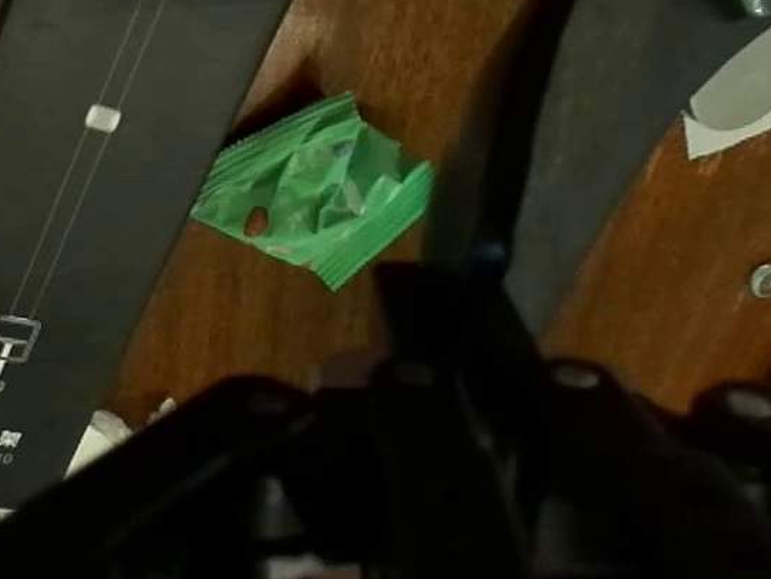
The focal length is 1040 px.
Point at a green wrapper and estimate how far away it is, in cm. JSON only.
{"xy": [317, 187], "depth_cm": 43.0}
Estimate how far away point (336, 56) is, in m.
0.428
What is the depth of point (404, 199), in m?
0.437
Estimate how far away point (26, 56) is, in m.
0.324
